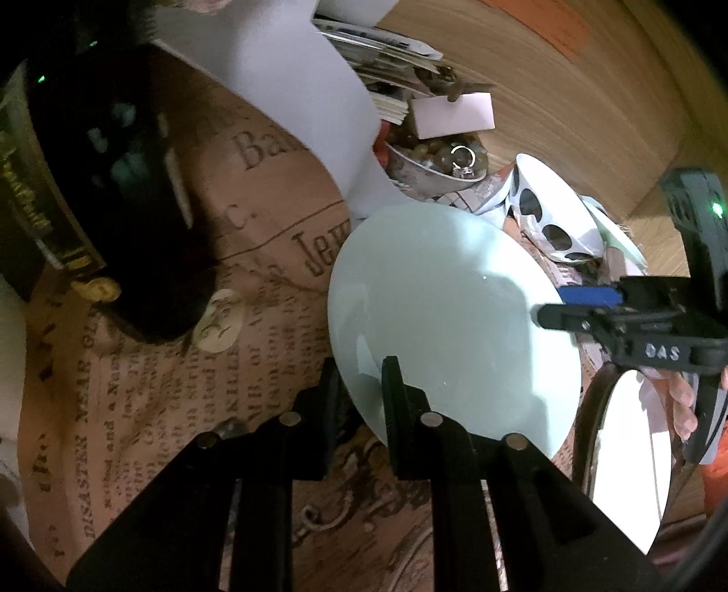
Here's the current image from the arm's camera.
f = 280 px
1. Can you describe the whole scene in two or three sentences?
A cluttered surface is covered with a brown cloth printed with old newspaper-style text, and a pale plate sits in the middle. A dark bottle stands on the left, while a spotted bowl, a stack of papers and a small bowl of assorted items are toward the back. One black gripper comes in from the bottom and another, marked DAS, is held by a hand on the right.
2. Check if the white sheet @ <310, 105> is closer to camera than the pale green plate @ <451, 314>.
yes
3. Which lies at a shorter distance from the camera: point <427, 246> or point <565, 251>?
point <427, 246>
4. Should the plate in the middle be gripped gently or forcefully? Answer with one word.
Gently
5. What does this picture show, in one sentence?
A black gripper reaches toward a plate on a cloth printed with newspaper-style text, with a bottle, bowls and other items around it.
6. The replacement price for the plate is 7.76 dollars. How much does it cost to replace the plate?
Replacing the plate costs 7.76 dollars.
